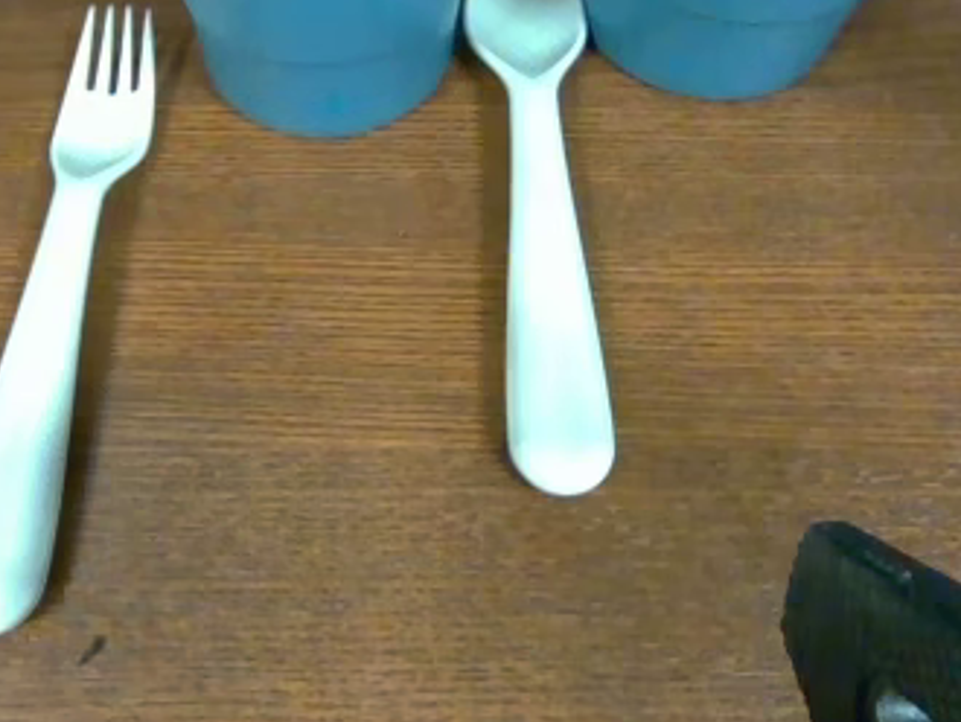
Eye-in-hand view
### If the photo were rotated 180 degrees, would the white spoon at (528, 33) be to the left or right of the fork at (4, 522)?
Options: right | left
left

### Pulling a blind down over this picture from the top, which disappears first: the fork at (4, 522) or the white spoon at (528, 33)?
Options: the fork | the white spoon
the white spoon

### Would nudging the fork at (4, 522) a little to the right in the camera's view make the gap between the fork at (4, 522) and the gripper smaller or larger?
Options: smaller | larger
smaller

